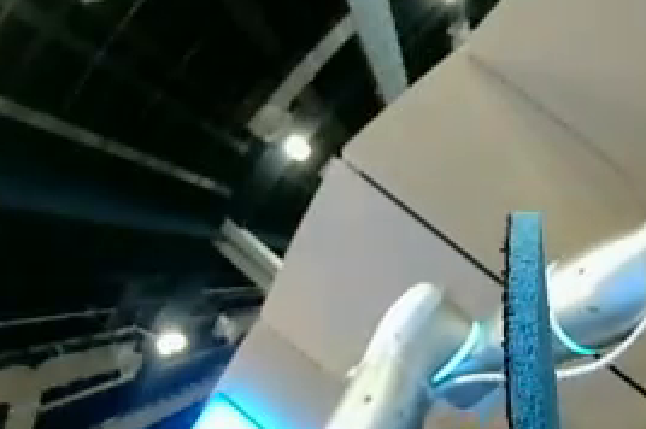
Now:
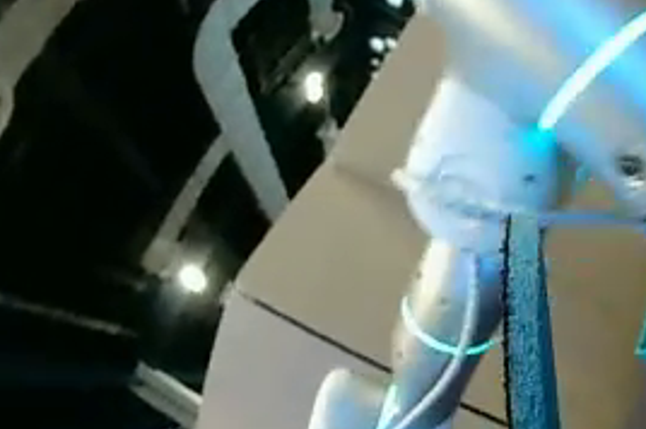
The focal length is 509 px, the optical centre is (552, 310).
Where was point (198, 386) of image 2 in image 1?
[281, 251]
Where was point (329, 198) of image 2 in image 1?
[449, 89]
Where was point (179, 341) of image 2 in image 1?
[272, 204]
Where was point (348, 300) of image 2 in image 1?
[455, 191]
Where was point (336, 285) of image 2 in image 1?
[445, 175]
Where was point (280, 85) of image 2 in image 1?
out of view
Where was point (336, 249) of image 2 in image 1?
[452, 139]
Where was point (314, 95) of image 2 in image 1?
out of view
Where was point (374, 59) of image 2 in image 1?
out of view
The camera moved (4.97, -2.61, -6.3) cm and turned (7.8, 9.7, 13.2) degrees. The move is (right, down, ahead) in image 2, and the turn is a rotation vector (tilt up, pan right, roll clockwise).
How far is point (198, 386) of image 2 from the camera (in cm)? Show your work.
Same point in image 1: (281, 251)
Lens distortion: too large to triangulate
Estimated depth ≈ 540.4 cm
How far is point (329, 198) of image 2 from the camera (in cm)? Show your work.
Same point in image 1: (449, 89)
Lens distortion: too large to triangulate
Estimated depth ≈ 181.7 cm
